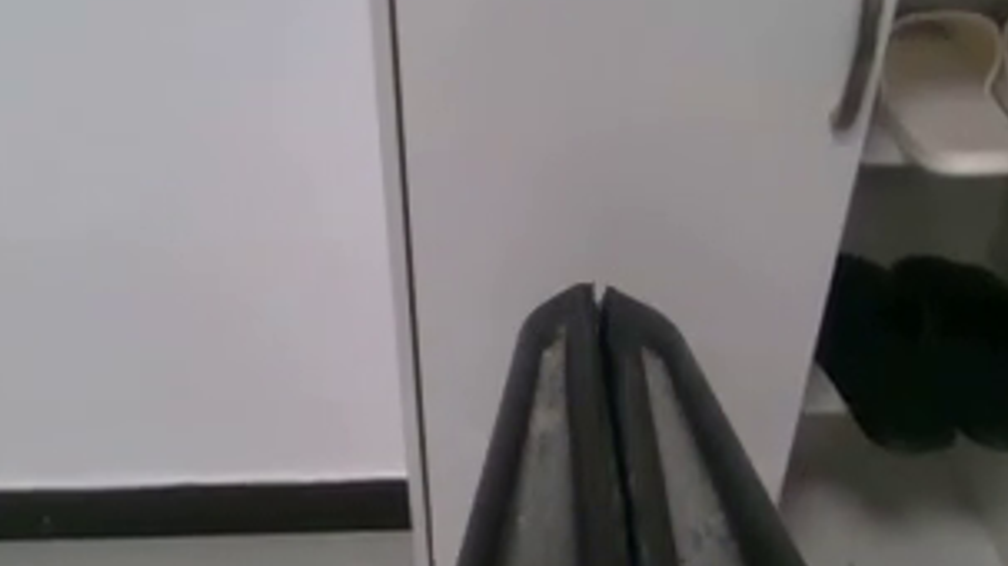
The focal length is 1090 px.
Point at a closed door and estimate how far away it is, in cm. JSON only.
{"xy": [633, 158], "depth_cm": 55.3}
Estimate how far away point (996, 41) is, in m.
0.67
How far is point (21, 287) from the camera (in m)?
0.91
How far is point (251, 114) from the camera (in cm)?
81.9
